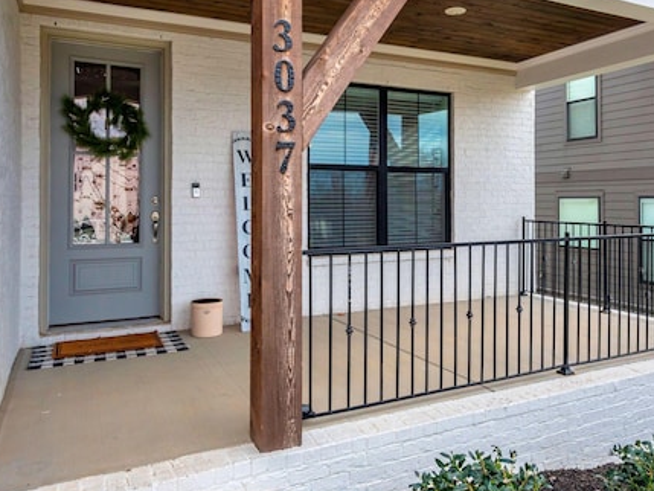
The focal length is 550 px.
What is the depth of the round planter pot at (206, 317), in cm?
426.6
